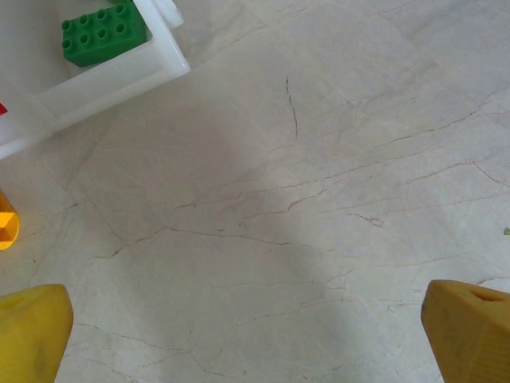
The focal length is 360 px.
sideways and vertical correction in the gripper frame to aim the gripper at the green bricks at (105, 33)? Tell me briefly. You'd move 105 mm left and 46 mm up.
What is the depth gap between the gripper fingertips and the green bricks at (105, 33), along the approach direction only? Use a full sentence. In the pointing direction, the distance still to close between the jaws and the green bricks at (105, 33) is 217 mm.
